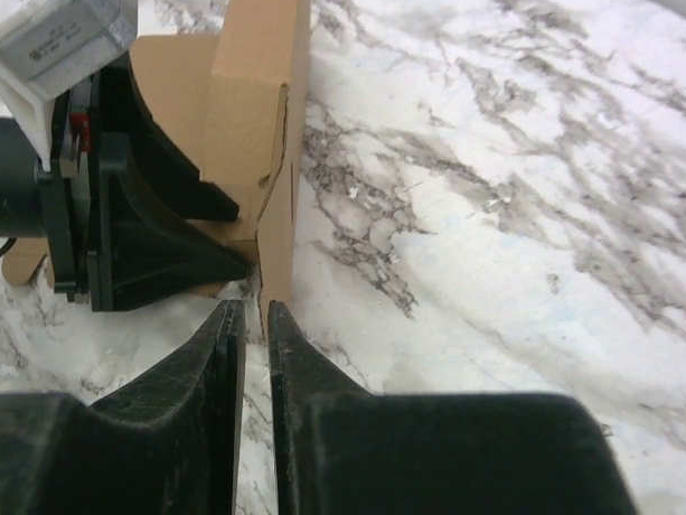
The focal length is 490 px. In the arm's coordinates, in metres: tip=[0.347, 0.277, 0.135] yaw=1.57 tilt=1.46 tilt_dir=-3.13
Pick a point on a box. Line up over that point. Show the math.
Box: at (222, 83)
Spot straight below the gripper: (283, 415)
Gap right in the picture ≈ -0.012 m
Gap up in the picture ≈ 0.082 m
Picture right, in the arm's axes = (cos(yaw), sin(yaw)) = (cos(1.57), sin(1.57)) = (0.001, 1.000)
Picture up, in the arm's axes = (-sin(yaw), cos(yaw)) = (-1.000, 0.001)
Move = gap right * picture right + gap up * picture up = -0.012 * (0.001, 1.000) + 0.082 * (-1.000, 0.001) = (-0.082, -0.012) m
Target = tip + move = (0.347, 0.277) + (-0.082, -0.012) = (0.265, 0.265) m
Length of the move = sqrt((-0.082)^2 + (-0.012)^2) = 0.083 m
Lined up to begin with (within 0.02 m)? 0.083 >= 0.02, so no
